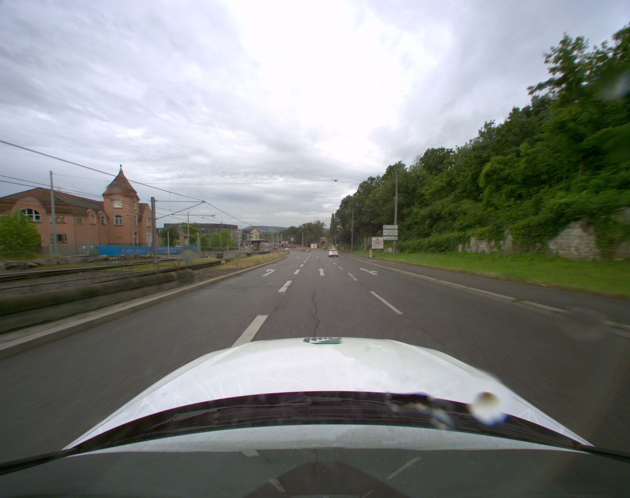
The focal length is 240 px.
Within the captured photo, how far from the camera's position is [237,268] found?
1945 cm

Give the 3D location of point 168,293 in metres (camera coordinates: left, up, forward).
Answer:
(4.82, -1.43, 7.51)

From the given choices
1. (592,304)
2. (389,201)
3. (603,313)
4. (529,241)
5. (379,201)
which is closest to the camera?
(603,313)

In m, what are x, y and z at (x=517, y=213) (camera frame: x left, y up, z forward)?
(-12.39, 2.12, 14.77)

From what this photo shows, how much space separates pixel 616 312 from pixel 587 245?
9184 mm

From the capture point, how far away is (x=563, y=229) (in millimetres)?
12131

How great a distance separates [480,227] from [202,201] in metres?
24.6

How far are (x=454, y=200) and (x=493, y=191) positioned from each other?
5.03m

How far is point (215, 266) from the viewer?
74.0 feet

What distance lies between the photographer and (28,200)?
127ft

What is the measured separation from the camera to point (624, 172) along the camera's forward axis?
10.7 meters

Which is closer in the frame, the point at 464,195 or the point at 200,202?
the point at 200,202

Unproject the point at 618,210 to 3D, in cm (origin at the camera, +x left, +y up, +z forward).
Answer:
(-1259, 154, 993)

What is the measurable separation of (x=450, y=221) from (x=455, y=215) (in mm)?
3128

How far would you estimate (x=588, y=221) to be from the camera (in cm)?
1093

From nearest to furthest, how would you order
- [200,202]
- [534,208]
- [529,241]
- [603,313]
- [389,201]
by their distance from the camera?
[603,313] < [529,241] < [534,208] < [200,202] < [389,201]

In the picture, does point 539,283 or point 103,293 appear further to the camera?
point 539,283

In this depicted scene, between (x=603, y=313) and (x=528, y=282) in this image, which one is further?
(x=528, y=282)

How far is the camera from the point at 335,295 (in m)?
7.66

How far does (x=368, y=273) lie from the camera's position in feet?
46.5

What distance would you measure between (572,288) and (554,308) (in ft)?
10.1

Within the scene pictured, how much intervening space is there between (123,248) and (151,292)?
46.4 meters

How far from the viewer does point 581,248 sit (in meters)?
11.3
